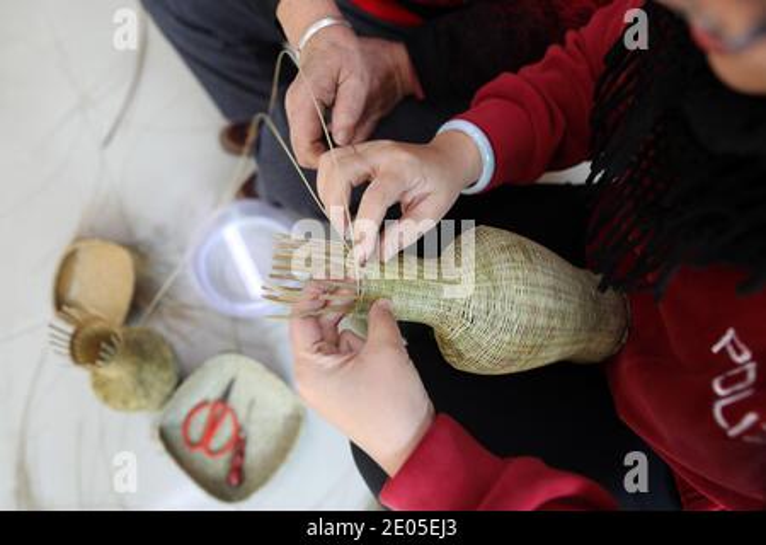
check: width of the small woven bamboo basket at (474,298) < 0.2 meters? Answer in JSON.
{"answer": true}
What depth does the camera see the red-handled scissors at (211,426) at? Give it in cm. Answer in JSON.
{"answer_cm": 121.1}
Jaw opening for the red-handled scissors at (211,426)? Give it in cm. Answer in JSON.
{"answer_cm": 6.6}
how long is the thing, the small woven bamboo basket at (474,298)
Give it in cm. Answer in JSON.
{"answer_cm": 28.2}
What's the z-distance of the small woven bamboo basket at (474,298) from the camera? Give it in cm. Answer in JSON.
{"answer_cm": 78.5}
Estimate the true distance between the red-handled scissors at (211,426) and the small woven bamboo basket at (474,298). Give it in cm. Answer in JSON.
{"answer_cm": 53.2}
